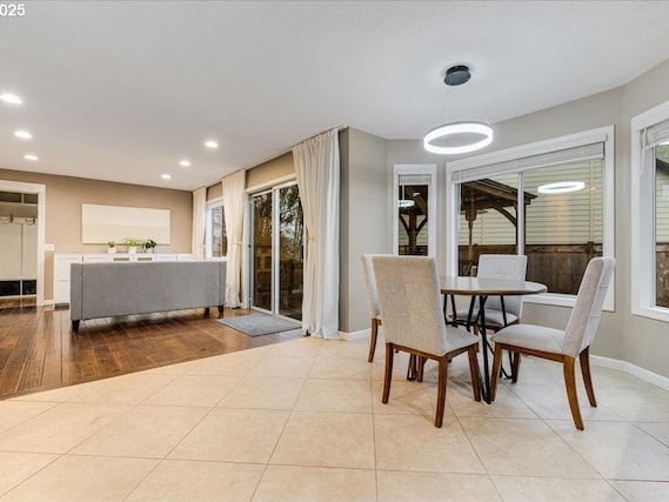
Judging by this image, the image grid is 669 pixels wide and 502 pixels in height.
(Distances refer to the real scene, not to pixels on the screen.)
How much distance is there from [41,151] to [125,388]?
426 cm

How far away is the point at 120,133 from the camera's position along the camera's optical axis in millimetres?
3936

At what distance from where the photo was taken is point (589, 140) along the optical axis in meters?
2.78

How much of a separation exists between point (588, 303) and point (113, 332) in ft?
15.6

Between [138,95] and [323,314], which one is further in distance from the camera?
[323,314]

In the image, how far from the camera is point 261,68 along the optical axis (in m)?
2.50

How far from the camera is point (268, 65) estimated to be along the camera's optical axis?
2.45 metres

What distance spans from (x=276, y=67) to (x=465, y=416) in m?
2.80

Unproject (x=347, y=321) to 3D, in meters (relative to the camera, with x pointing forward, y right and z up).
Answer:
(3.65, 0.16, -0.82)

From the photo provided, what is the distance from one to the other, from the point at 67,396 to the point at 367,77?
3196 mm

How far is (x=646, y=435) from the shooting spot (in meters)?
1.66

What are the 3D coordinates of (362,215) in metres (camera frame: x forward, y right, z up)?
(3.78, 0.35, 0.42)

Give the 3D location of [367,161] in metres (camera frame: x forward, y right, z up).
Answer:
(3.82, 0.41, 1.09)

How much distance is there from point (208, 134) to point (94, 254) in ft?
13.4

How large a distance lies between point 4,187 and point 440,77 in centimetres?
717

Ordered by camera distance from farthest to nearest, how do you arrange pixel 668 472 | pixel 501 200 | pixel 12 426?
pixel 501 200 > pixel 12 426 > pixel 668 472

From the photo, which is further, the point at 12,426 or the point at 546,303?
the point at 546,303

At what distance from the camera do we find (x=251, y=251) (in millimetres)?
5628

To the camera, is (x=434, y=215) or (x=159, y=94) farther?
(x=434, y=215)

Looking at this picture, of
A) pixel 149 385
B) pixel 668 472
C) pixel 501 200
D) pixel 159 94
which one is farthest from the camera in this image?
pixel 501 200

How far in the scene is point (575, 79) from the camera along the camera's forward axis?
2.52 metres

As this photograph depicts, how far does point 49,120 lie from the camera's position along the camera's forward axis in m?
3.56

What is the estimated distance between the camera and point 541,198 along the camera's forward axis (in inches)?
126
